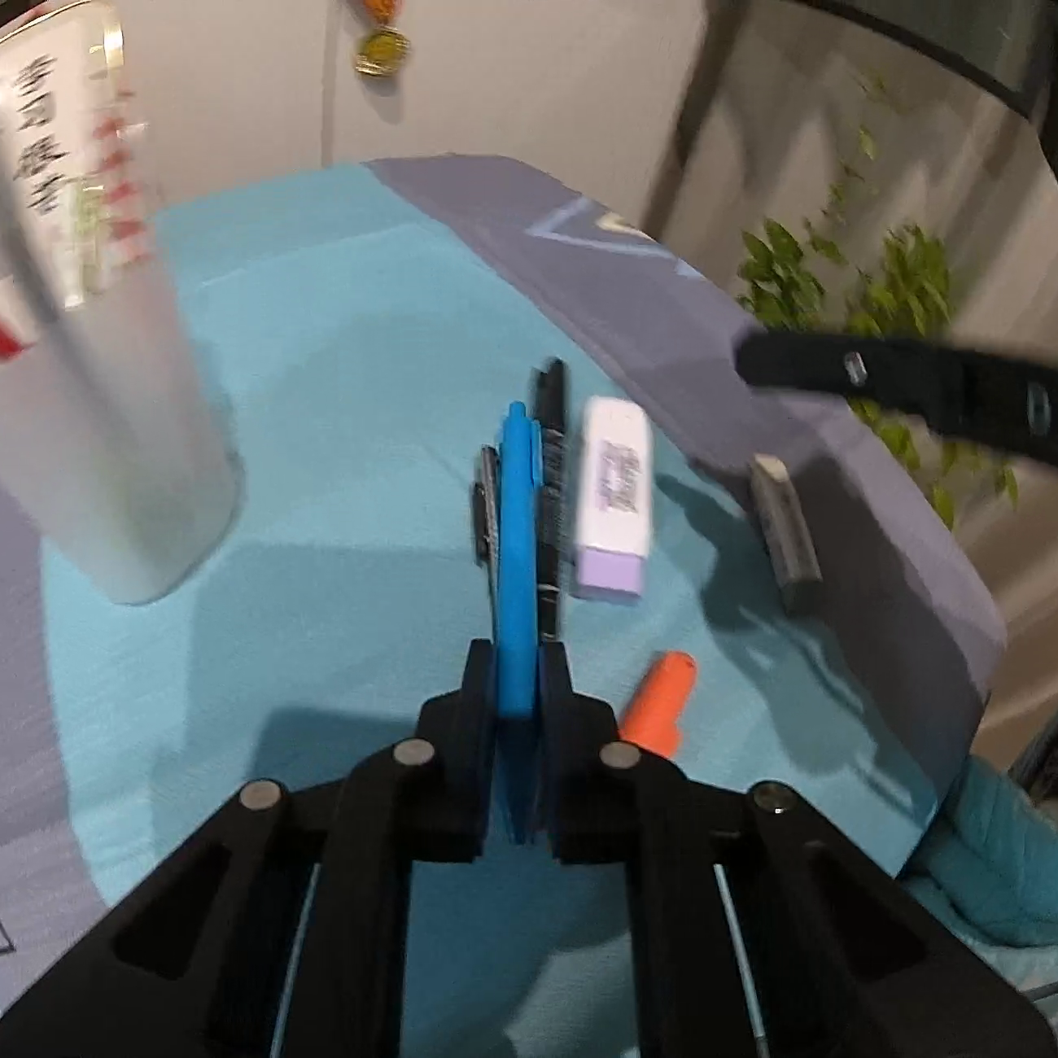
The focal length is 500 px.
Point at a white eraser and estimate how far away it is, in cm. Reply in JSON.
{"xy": [613, 516], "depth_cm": 15.3}
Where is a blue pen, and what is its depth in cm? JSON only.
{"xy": [518, 446], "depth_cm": 15.9}
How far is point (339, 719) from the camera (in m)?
0.120
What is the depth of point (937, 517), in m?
0.215
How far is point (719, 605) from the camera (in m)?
0.159
